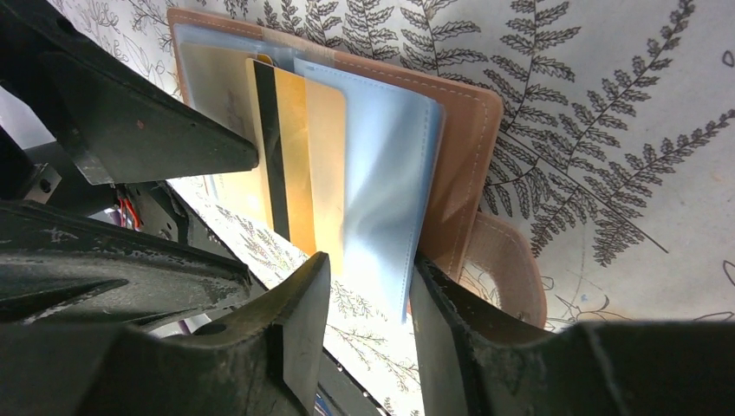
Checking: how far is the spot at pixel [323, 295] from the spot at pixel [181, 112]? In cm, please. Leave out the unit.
9.3
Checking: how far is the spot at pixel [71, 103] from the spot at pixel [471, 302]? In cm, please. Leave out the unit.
15.7
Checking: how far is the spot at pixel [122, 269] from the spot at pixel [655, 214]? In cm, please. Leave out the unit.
14.3
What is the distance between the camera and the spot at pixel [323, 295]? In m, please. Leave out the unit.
0.126
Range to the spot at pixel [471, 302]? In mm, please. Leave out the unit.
90
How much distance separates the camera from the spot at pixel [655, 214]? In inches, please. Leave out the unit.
3.8
